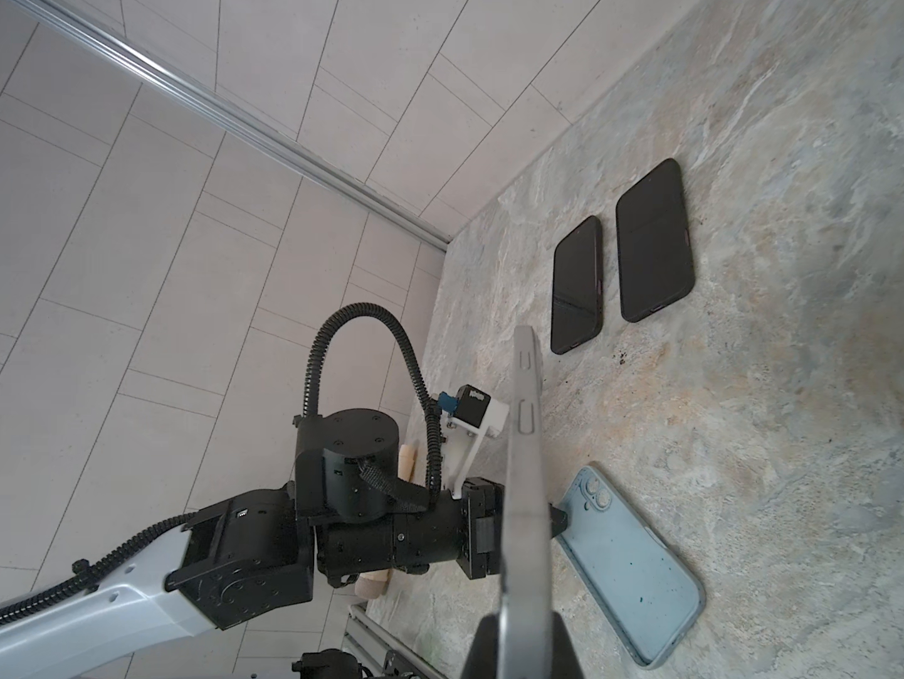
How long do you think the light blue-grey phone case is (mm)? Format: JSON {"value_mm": 150}
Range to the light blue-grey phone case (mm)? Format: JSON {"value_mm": 318}
